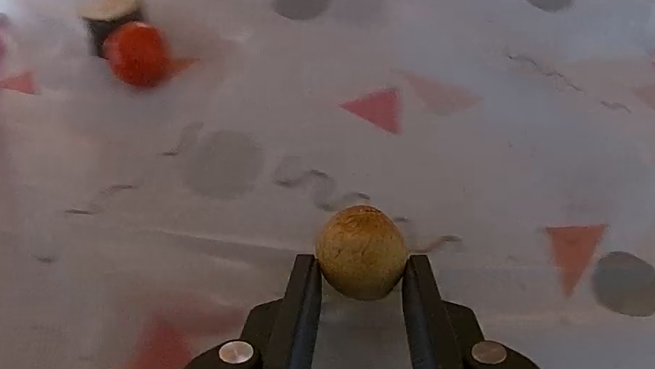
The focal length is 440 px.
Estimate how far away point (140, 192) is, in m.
0.149
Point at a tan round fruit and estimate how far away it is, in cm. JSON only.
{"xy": [361, 252], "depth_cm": 11.1}
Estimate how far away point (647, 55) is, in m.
0.220
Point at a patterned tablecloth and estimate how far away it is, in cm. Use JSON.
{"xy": [515, 49], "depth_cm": 20.9}
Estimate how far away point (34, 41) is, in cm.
20.3
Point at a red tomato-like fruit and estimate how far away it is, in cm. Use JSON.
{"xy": [138, 54], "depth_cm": 17.6}
